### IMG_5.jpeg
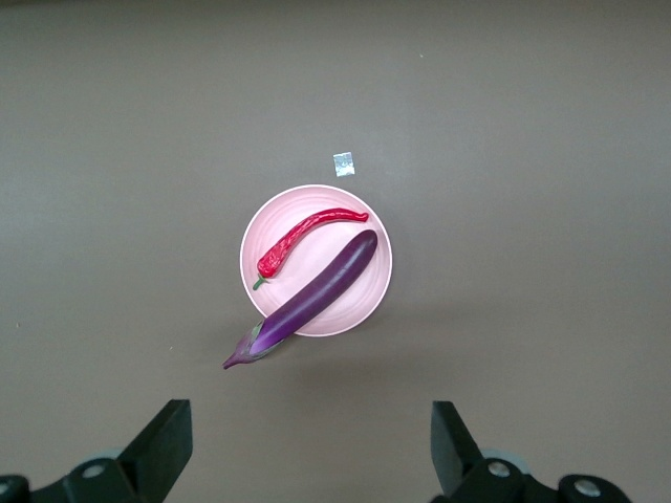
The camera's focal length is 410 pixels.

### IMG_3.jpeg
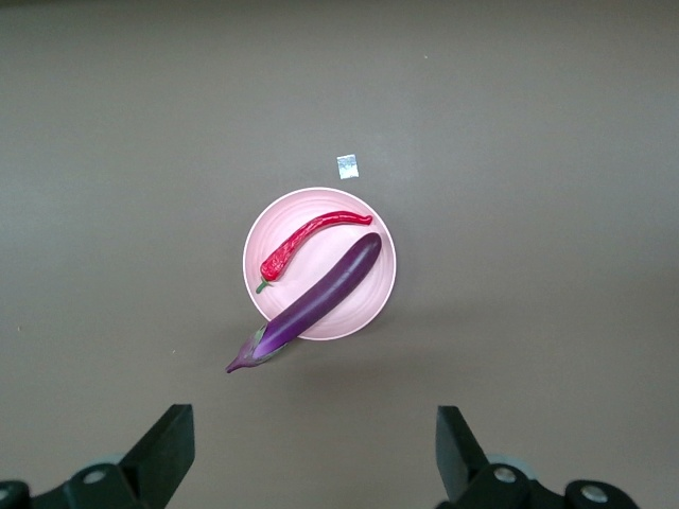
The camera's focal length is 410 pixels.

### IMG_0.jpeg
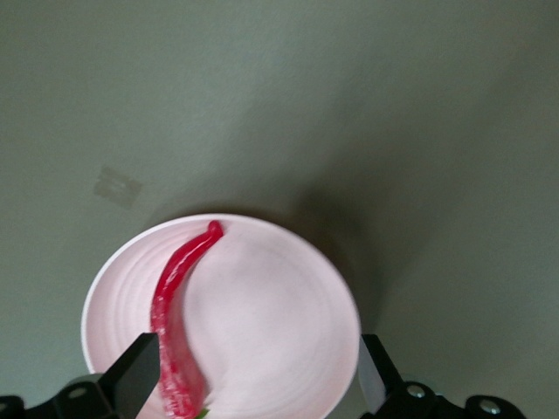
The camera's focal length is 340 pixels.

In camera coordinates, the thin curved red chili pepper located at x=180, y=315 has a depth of 0.254 metres.
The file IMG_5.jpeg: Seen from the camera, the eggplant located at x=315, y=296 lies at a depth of 0.488 metres.
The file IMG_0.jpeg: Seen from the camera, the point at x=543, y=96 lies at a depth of 0.224 metres.
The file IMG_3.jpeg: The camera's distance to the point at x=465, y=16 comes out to 0.524 metres.
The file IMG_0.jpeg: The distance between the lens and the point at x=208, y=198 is 0.239 metres.
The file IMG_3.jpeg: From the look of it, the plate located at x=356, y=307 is 0.546 metres from the camera.
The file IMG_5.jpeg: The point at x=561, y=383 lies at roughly 0.548 metres from the camera.
